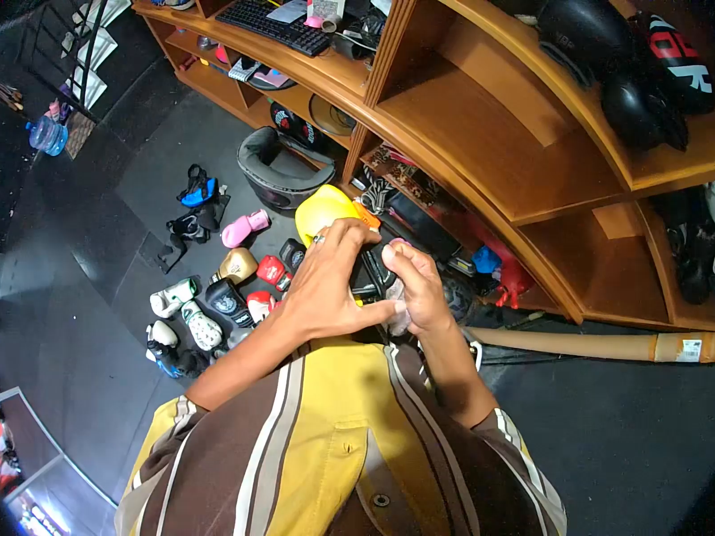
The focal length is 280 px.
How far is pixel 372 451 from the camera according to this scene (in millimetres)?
197

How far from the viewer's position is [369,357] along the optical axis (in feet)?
1.166

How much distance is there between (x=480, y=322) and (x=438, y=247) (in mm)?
539

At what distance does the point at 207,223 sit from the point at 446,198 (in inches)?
45.98

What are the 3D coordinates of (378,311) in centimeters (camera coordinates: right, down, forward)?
(2.2, 4.6, 28.5)

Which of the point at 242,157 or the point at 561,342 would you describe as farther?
the point at 242,157

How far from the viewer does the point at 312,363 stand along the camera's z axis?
33.2cm

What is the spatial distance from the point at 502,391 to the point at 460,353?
2.665 feet

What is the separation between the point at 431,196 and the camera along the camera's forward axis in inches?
38.12

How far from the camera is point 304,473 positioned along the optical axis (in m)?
0.164

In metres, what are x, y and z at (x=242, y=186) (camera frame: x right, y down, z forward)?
(-0.635, -0.449, 1.383)

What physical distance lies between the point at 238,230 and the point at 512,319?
1344 millimetres

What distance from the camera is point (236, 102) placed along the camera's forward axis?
1226 mm

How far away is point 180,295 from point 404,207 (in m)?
1.234

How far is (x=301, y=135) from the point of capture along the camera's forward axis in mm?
1201

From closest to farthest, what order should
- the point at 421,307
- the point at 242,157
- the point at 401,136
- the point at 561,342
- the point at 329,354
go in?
1. the point at 421,307
2. the point at 329,354
3. the point at 401,136
4. the point at 561,342
5. the point at 242,157

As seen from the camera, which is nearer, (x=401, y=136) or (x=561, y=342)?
(x=401, y=136)

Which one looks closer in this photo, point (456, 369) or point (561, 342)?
point (456, 369)

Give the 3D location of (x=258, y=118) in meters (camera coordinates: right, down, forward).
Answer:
(-0.534, -0.803, 1.257)

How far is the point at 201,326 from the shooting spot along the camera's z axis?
122.4 cm

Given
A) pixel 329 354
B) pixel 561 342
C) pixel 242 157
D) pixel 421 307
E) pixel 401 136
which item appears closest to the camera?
pixel 421 307

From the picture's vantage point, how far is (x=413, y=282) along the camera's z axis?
0.304 meters

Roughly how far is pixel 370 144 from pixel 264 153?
1.894 feet
